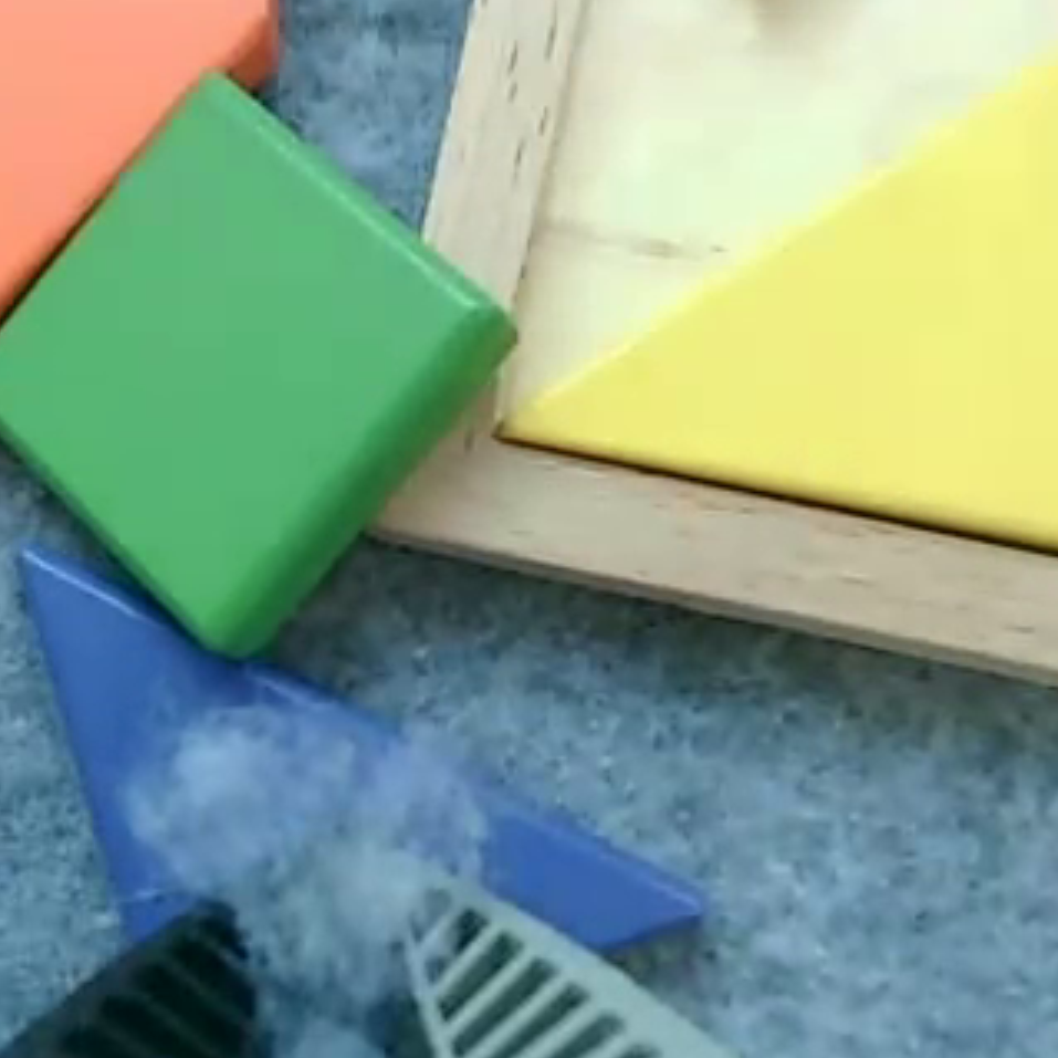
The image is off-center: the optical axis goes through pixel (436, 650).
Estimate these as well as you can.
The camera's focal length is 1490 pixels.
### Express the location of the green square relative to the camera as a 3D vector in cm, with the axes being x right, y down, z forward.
(-1.5, -2.4, 11.9)

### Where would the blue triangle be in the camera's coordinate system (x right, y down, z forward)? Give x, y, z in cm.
(-2.5, 0.2, 12.4)

